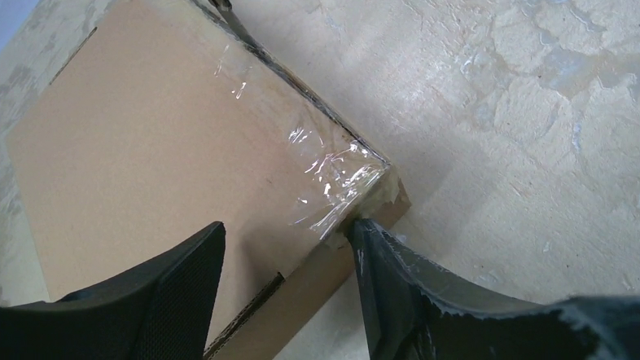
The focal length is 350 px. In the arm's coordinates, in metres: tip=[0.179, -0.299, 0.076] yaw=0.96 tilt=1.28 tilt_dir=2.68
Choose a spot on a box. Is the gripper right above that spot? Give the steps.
Box: pixel (171, 139)
Spot straight below the gripper: (293, 224)
Offset right in the image ≈ -0.073 m
Offset up in the image ≈ 0.054 m
Image right, in the arm's axes = (cos(yaw), sin(yaw)) = (cos(0.96), sin(0.96)) = (0.574, 0.819)
Image up, in the arm's axes = (-sin(yaw), cos(yaw)) = (-0.819, 0.574)
Move = offset right × image right + offset up × image up = -0.073 × (0.574, 0.819) + 0.054 × (-0.819, 0.574) = (-0.086, -0.029) m
Goal = tip + move = (0.179, -0.299) + (-0.086, -0.029) = (0.093, -0.328) m
Length of the move = √((-0.086)² + (-0.029)²) = 0.091 m
Lined up (within 0.02 m)? 0.091 ≥ 0.02, so no
